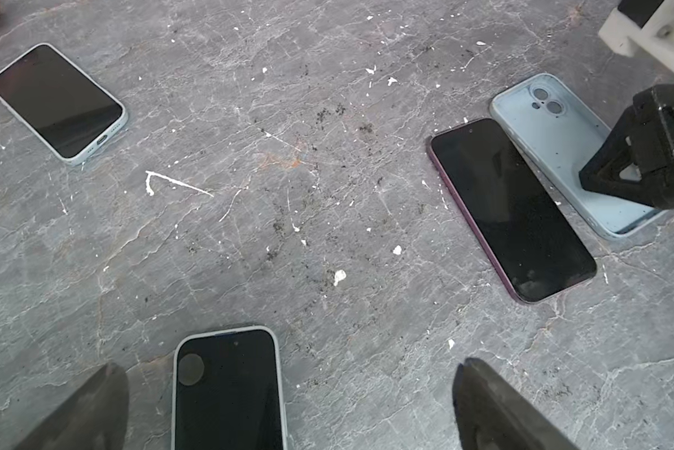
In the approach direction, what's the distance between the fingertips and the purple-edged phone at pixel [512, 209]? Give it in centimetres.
20.4 centimetres

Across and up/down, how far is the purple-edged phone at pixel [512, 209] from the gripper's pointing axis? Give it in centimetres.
right: 18.6 centimetres, down: 7.8 centimetres

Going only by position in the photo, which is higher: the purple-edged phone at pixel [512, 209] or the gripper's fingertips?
the purple-edged phone at pixel [512, 209]

